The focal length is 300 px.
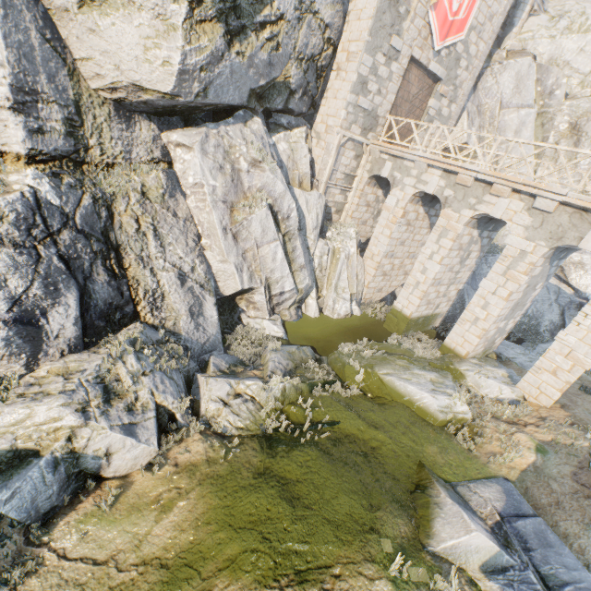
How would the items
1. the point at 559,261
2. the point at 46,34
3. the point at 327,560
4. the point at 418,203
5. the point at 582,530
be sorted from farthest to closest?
the point at 418,203 > the point at 559,261 > the point at 46,34 > the point at 582,530 > the point at 327,560

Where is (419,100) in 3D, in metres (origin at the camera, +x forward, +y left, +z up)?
(16.33, -6.86, 10.79)

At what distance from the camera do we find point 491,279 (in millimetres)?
11719

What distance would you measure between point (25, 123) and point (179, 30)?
498 cm

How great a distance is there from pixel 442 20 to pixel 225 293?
1629cm

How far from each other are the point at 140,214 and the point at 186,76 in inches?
177

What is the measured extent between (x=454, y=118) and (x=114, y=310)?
21.3 metres

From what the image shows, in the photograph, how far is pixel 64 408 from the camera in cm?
591

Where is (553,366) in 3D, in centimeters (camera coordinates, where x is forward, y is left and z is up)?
(1037, -906, -248)

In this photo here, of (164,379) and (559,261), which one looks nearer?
(164,379)

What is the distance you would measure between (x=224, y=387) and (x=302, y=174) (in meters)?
10.9

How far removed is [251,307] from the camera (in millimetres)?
12875

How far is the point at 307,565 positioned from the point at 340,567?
58cm

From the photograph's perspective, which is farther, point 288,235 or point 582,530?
point 288,235

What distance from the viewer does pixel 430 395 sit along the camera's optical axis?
9.38m

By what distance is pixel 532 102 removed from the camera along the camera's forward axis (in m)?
20.6

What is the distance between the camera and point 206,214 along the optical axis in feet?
35.8

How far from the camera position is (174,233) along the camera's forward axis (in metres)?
10.4

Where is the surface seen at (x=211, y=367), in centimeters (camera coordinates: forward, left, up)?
(965, 276, -237)

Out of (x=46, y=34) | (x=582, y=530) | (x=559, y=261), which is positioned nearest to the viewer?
(x=582, y=530)

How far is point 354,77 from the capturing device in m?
13.4

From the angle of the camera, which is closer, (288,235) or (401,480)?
(401,480)

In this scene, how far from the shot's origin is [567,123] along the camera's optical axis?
2162 centimetres
